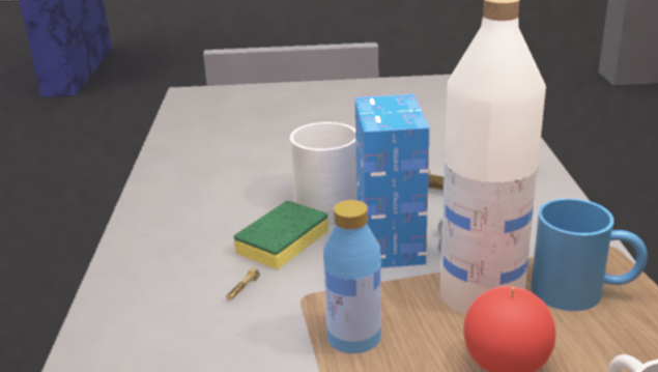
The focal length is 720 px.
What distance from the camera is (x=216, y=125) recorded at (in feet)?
3.896

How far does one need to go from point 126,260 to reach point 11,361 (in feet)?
3.281

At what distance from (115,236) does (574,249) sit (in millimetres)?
538

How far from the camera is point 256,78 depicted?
98.22 inches

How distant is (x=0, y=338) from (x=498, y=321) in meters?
1.473

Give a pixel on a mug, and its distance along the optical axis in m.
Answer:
(323, 167), 0.856 m

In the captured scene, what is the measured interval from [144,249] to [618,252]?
551 millimetres

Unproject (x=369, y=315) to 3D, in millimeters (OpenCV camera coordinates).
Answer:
(37, 120, 667)

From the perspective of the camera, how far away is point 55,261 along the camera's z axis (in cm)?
201.8

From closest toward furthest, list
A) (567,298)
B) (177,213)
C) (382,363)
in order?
(382,363), (567,298), (177,213)

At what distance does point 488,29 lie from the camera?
61.4 cm

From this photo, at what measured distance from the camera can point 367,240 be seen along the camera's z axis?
640 mm

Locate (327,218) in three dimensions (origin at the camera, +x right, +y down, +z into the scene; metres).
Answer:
(-0.001, 0.039, 0.889)

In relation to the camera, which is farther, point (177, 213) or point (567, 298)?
point (177, 213)

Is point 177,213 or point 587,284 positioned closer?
point 587,284

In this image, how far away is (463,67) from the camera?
63.2cm

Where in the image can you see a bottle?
(352, 281)

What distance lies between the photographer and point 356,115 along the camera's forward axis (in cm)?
79.5

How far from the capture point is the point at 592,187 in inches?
89.34

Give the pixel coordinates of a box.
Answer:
(394, 175)
